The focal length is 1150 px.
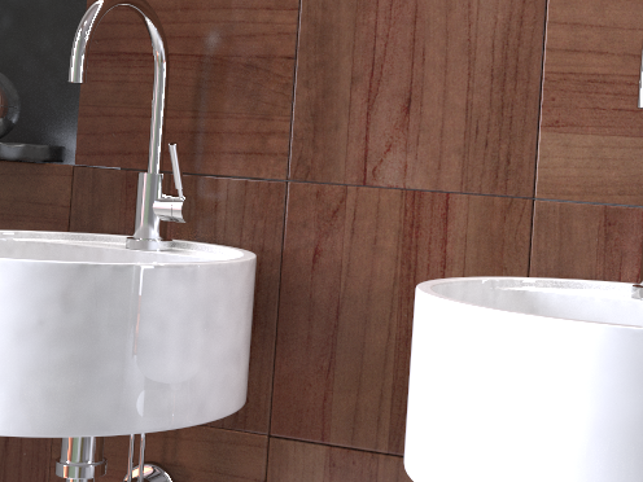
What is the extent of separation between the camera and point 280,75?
144cm

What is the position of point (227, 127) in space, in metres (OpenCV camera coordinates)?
(-0.12, -0.15, 1.48)

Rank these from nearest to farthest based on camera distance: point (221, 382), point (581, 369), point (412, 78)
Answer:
point (581, 369), point (221, 382), point (412, 78)

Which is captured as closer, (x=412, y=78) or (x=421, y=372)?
(x=421, y=372)

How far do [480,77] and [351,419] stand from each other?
17.4 inches

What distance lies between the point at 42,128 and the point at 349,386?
64cm

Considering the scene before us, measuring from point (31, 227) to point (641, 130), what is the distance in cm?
83

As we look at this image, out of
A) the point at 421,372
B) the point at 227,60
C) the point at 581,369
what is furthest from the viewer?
the point at 227,60

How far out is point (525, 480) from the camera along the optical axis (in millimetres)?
914

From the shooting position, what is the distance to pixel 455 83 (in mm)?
1350

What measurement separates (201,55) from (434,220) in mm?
381

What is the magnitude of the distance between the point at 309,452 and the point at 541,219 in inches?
16.1

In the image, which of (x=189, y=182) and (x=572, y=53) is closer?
(x=572, y=53)

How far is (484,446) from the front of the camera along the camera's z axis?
94cm

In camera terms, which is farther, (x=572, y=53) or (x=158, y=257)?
(x=158, y=257)

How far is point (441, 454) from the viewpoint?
3.23 feet

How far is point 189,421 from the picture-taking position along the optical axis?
120 centimetres

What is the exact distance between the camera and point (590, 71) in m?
1.28

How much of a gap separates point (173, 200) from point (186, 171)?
0.24 ft

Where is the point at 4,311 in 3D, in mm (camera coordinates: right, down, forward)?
(-296, 65, 1122)

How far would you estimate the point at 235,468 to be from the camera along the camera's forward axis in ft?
4.86

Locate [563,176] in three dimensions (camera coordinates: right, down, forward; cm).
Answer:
(28, -7, 130)

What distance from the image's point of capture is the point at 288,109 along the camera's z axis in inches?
56.7
